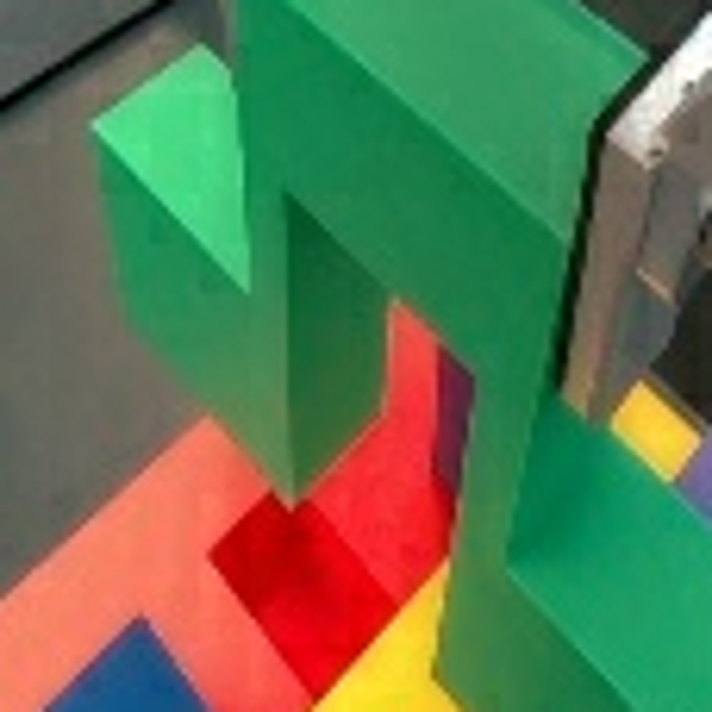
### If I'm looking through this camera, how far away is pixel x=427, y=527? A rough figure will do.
Approximately 30 cm.

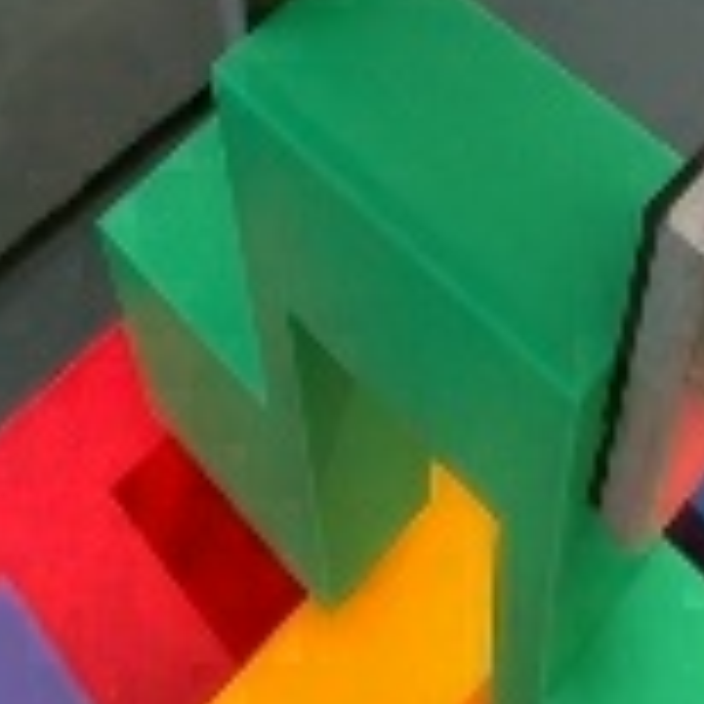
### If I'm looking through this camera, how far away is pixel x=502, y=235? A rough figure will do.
Approximately 13 cm.

